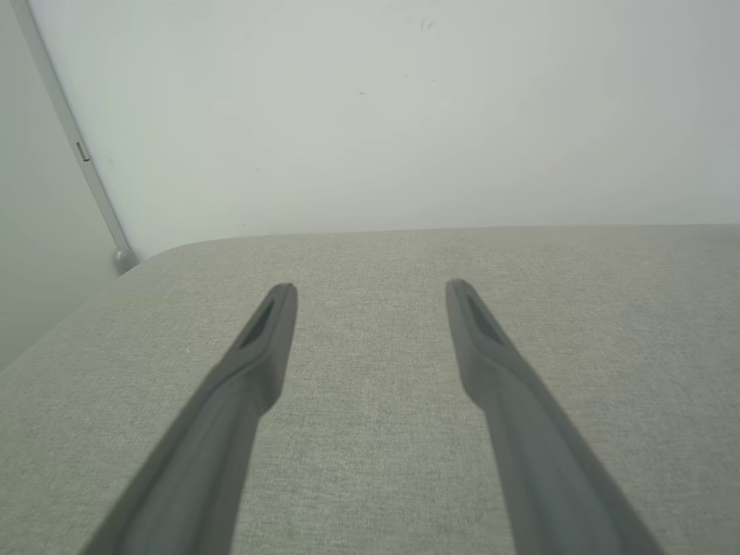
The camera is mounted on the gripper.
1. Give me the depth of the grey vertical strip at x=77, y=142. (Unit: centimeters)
The camera is 74.3 centimetres from the grey vertical strip at x=77, y=142.
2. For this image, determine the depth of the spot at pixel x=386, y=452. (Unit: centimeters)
It's roughly 22.7 centimetres from the lens.
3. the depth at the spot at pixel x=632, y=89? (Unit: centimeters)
54.8 centimetres, roughly.
